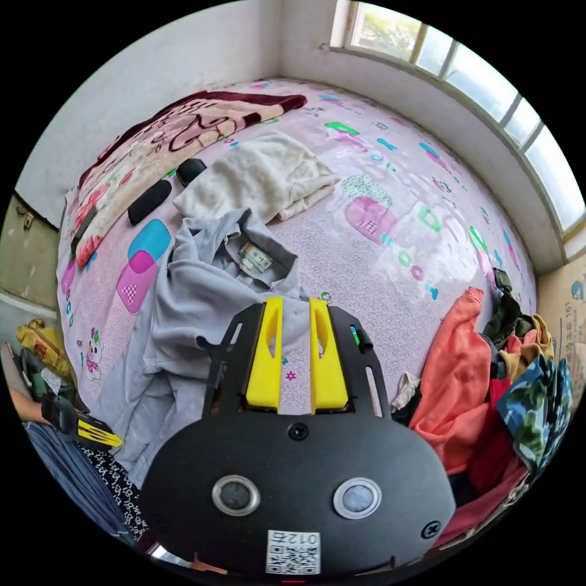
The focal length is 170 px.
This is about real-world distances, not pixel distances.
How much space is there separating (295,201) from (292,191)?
0.030m

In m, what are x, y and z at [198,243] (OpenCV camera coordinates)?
(-0.178, -0.099, 0.278)

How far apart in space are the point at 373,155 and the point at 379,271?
0.511m

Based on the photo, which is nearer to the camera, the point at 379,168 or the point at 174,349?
the point at 174,349

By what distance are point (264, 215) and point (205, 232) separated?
0.135 metres

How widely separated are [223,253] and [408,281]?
0.431 m

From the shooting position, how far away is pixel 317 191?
375 millimetres

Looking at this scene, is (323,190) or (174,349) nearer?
(174,349)

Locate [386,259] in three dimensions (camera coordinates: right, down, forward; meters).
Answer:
(0.220, -0.091, 0.371)

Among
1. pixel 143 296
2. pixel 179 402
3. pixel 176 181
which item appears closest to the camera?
pixel 179 402

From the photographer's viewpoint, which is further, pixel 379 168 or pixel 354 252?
pixel 379 168

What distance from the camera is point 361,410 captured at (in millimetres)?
54

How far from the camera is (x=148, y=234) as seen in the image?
349mm

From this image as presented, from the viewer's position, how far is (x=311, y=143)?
1.530 ft

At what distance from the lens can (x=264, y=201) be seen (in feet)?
1.130

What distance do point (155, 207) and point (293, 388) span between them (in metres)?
0.605

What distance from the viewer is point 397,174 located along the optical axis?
462 millimetres

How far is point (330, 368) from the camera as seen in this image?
0.071 meters

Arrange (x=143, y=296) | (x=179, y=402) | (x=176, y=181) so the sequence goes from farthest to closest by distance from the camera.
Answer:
(x=176, y=181) → (x=143, y=296) → (x=179, y=402)

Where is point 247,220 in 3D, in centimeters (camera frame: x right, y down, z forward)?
(-8.9, -14.5, 29.8)

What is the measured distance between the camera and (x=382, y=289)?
0.355 m

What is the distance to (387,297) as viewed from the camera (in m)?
0.352

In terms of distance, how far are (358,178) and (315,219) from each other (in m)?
0.239
